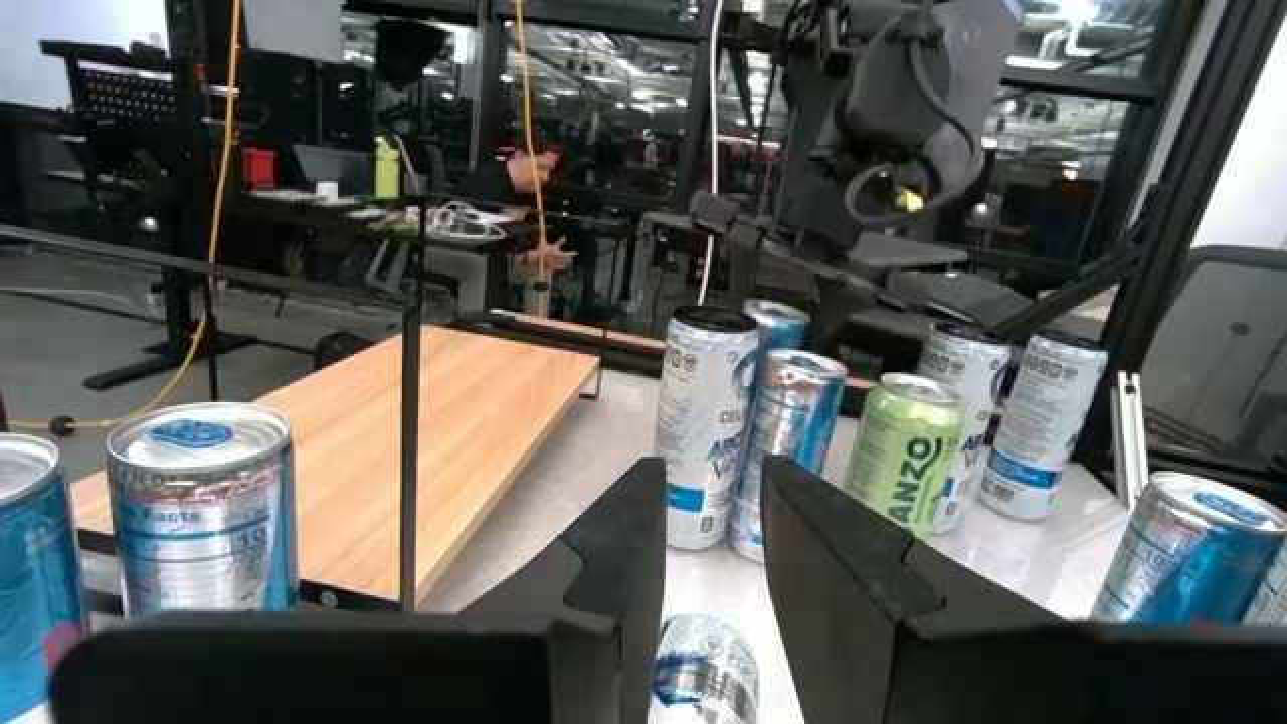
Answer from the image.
1. So how long's the silver can at x=712, y=338?
Approximately 15.6cm
2. In this image, is the silver can at x=712, y=338 narrower than 10cm?
Yes
3. Kindly provide the distance between the silver-topped can at x=801, y=379 and the green can at x=909, y=435.
Approximately 9.4cm
